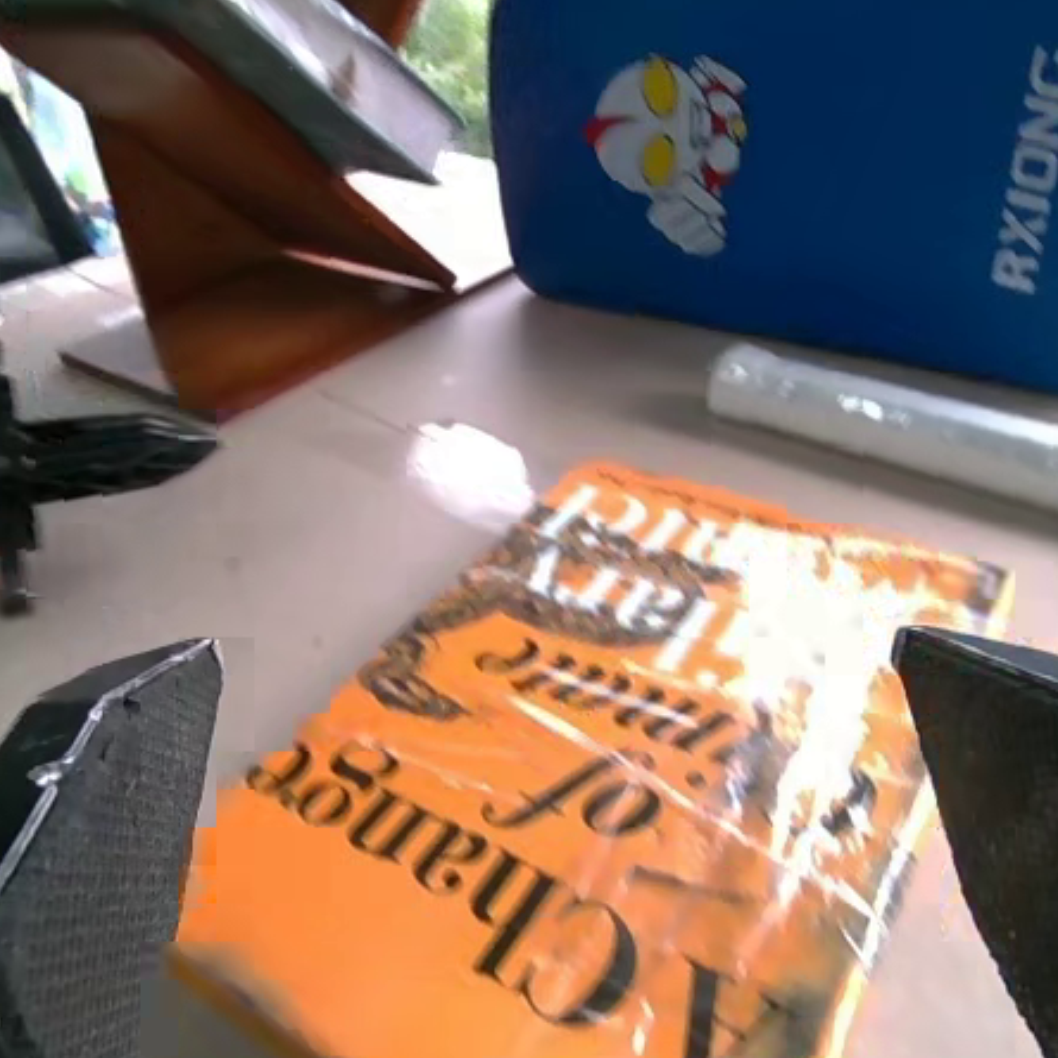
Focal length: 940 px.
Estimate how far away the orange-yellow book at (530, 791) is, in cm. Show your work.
Physical size ~ 13.4 cm
Edge pixels: (317, 716), (889, 918)
Size in the image = sqrt((889 - 317)**2 + (918 - 716)**2) = 607 px
Depth = focal length * physical size / size in the image = 940 * 13.4 / 607 = 20.8 cm
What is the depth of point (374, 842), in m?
0.204
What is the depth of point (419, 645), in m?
0.252
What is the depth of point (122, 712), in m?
0.079
